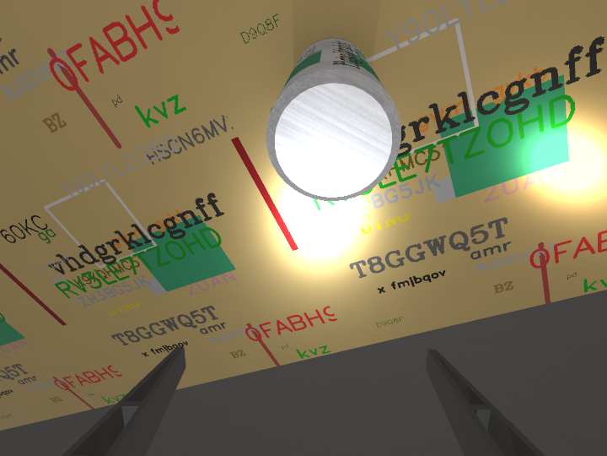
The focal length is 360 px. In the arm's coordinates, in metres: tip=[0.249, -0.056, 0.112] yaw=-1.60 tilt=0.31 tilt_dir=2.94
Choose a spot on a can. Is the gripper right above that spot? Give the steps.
Can: pixel (333, 124)
Going straight down, the gripper lands at: (319, 153)
Gap right in the picture ≈ 0.007 m
Gap up in the picture ≈ 0.062 m
Picture right, in the arm's axes = (cos(yaw), sin(yaw)) = (cos(-1.60), sin(-1.60)) = (-0.029, -1.000)
Picture up, in the arm's axes = (-sin(yaw), cos(yaw)) = (1.000, -0.029)
Move = gap right * picture right + gap up * picture up = 0.007 * (-0.029, -1.000) + 0.062 * (1.000, -0.029) = (0.062, -0.009) m
Target = tip + move = (0.249, -0.056) + (0.062, -0.009) = (0.311, -0.065) m
Distance to move = sqrt(0.062^2 + (-0.009)^2) = 0.063 m
Lined up (within 0.02 m)? 0.063 >= 0.02, so no
